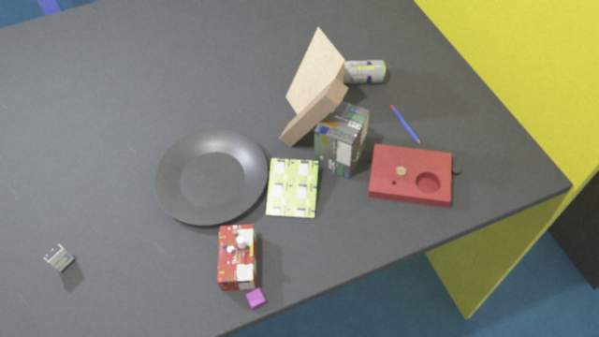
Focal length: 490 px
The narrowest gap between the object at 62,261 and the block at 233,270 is 0.29 meters.
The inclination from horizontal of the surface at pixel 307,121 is 90°.
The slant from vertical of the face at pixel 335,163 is 0°.
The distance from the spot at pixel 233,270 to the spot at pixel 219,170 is 0.26 meters.
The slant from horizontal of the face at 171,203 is 23°.
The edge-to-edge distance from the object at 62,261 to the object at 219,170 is 0.19 meters.
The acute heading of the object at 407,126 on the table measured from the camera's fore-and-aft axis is 22°.
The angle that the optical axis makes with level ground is 57°.
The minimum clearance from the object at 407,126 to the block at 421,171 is 0.03 meters.
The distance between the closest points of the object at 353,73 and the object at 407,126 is 0.07 meters.
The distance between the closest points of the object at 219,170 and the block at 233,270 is 0.02 meters.
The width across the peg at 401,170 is 0.02 meters.
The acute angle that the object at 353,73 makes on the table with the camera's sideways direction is 0°.
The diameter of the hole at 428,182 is 0.05 meters.
